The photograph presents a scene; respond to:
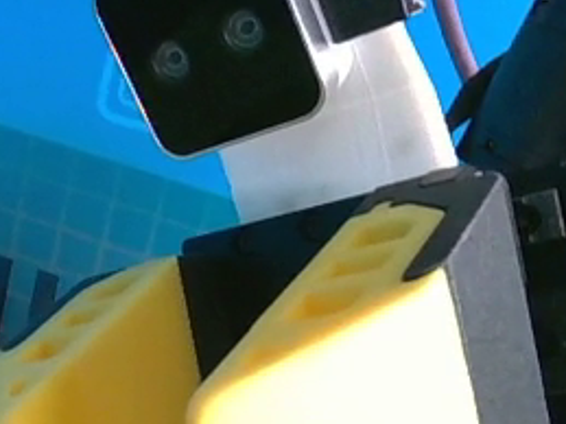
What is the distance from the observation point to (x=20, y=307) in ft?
2.28

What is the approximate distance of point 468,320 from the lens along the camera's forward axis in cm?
11.3

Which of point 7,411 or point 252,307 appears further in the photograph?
point 252,307

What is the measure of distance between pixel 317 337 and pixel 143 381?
5.9 centimetres

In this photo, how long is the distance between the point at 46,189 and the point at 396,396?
60.1cm

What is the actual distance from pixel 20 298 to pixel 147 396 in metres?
0.58

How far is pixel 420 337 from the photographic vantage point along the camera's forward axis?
0.353 feet

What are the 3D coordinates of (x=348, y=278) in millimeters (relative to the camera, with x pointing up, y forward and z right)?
(-10, 123, 9)

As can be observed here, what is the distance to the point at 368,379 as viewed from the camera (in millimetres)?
105

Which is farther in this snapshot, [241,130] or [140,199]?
[140,199]

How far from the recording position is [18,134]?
2.174 ft

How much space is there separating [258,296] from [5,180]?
542mm

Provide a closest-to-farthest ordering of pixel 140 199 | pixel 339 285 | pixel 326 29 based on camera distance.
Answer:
pixel 339 285 < pixel 326 29 < pixel 140 199

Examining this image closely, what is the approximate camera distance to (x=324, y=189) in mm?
184

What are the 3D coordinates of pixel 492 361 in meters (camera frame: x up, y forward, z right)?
(-0.020, 0.119, 0.028)

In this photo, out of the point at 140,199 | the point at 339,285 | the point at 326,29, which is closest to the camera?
the point at 339,285

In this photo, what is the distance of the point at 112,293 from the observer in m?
0.17

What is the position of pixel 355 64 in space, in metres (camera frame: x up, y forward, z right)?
(0.029, 0.177, 0.014)

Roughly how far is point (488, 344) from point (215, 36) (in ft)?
0.29

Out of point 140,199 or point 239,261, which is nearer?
point 239,261

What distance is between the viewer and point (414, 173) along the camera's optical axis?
17.9 cm

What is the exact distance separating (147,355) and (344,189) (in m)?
0.06

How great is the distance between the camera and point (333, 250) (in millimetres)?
139
